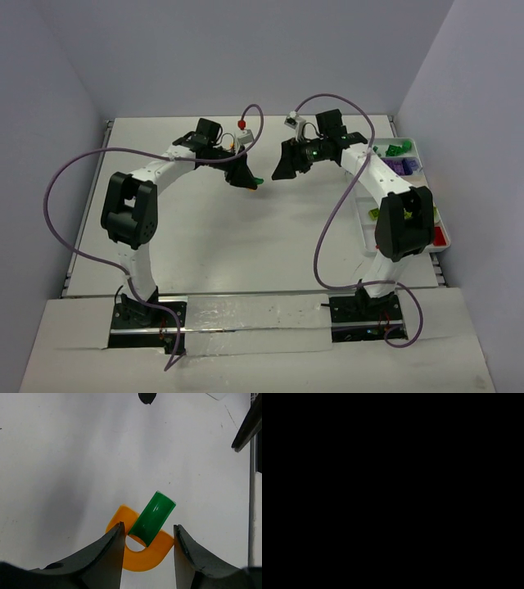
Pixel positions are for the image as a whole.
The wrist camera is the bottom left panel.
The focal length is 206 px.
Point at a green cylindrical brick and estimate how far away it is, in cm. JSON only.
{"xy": [152, 515], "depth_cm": 13.1}
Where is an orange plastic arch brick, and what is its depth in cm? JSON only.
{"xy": [148, 558], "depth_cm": 14.7}
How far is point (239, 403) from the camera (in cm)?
47.0
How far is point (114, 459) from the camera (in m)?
0.286
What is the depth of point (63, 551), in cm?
23.3
